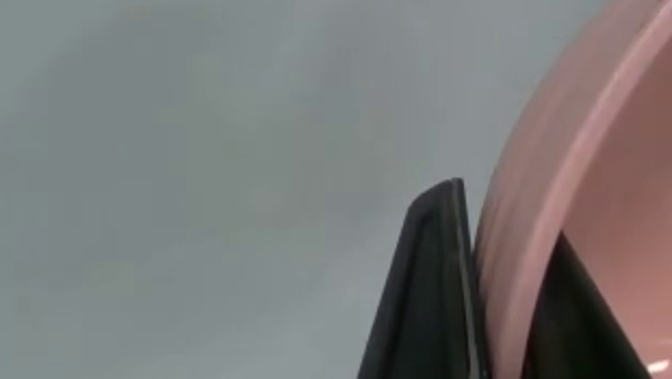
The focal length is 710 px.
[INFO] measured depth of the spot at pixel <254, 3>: 22.3 centimeters
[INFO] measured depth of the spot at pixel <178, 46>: 22.1 centimeters
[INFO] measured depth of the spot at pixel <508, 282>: 8.5 centimeters
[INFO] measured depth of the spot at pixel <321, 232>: 31.6 centimeters
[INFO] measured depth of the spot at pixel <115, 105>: 22.4 centimeters
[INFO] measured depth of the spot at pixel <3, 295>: 25.3 centimeters
